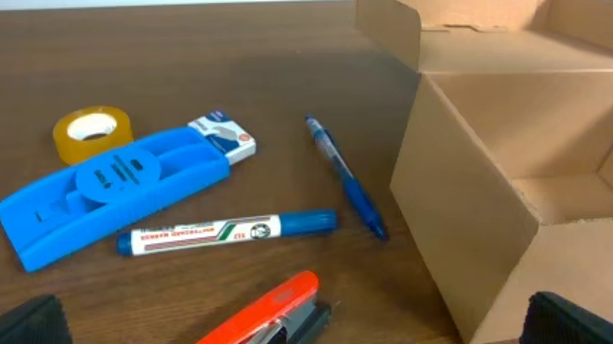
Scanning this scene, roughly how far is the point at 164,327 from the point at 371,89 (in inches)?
12.01

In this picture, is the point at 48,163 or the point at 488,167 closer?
the point at 488,167

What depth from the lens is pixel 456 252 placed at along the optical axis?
271mm

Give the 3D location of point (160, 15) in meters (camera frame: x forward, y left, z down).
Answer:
(0.552, 0.176, -0.189)

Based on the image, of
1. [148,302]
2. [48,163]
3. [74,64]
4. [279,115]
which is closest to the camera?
[148,302]

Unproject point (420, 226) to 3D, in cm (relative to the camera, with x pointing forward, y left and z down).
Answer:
(31.7, -7.7, 3.7)

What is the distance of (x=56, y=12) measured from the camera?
1.749 feet

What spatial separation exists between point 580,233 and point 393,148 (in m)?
0.204

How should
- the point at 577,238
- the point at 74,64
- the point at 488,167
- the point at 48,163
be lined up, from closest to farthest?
the point at 577,238 < the point at 488,167 < the point at 48,163 < the point at 74,64

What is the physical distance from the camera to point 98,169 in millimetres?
307

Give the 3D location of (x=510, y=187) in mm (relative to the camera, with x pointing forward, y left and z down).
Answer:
(220, -95, 7)

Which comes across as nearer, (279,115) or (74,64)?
(279,115)

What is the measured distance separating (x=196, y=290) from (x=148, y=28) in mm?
357

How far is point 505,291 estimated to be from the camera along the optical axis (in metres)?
0.232

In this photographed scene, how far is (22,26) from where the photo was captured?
1.645 ft

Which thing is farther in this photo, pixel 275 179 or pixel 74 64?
pixel 74 64

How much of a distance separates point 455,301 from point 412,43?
0.548 feet

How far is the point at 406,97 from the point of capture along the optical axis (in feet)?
1.530

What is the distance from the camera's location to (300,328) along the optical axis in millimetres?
251

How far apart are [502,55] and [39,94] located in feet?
1.285

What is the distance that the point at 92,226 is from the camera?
28.5cm

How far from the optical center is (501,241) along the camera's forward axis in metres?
0.228

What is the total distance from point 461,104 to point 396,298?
136 mm
